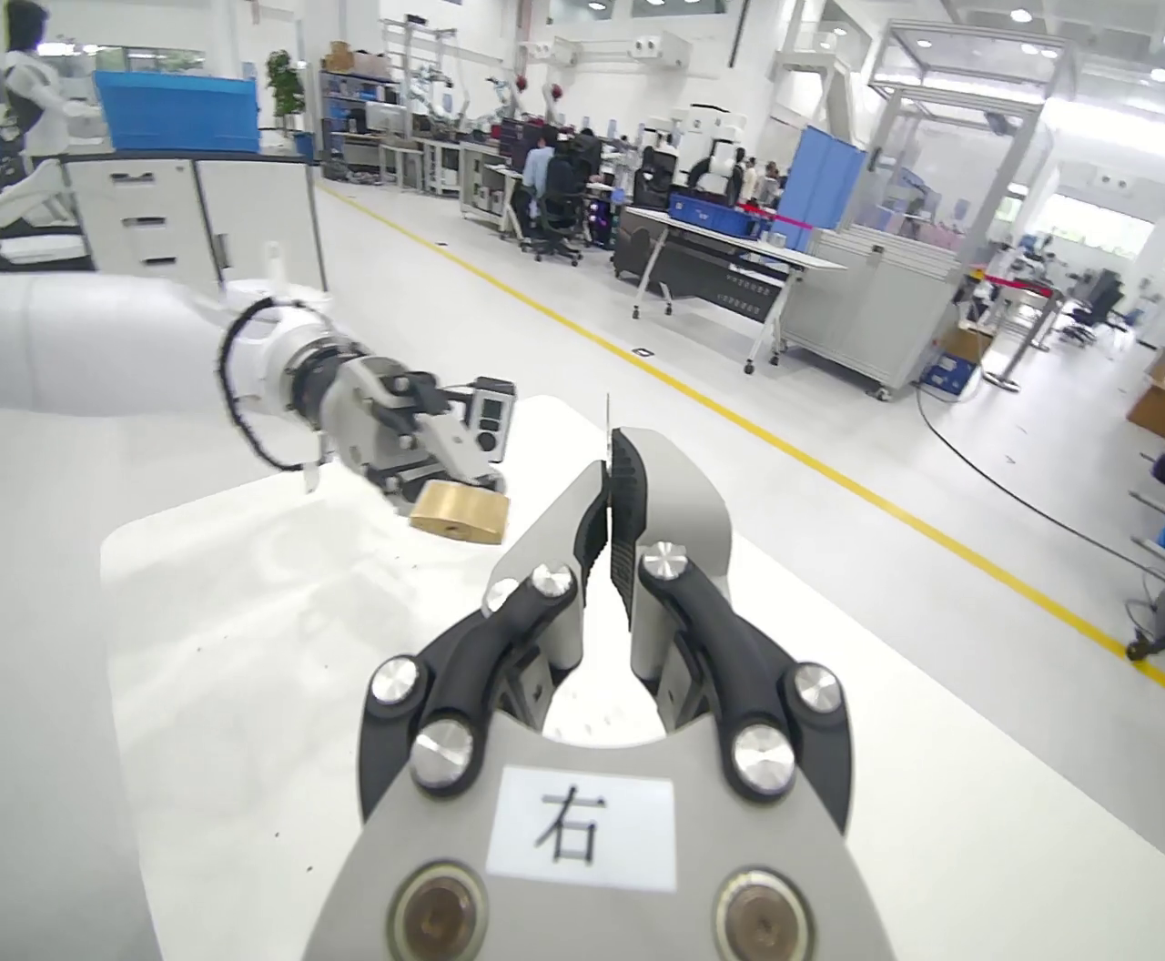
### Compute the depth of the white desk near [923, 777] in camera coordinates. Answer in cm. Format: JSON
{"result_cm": 33.9}

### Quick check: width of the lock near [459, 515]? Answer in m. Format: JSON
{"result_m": 0.027}

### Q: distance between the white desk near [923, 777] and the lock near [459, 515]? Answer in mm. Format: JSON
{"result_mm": 440}

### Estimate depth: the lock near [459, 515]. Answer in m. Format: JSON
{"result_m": 0.206}

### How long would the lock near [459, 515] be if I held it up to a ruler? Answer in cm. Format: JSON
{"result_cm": 4.5}

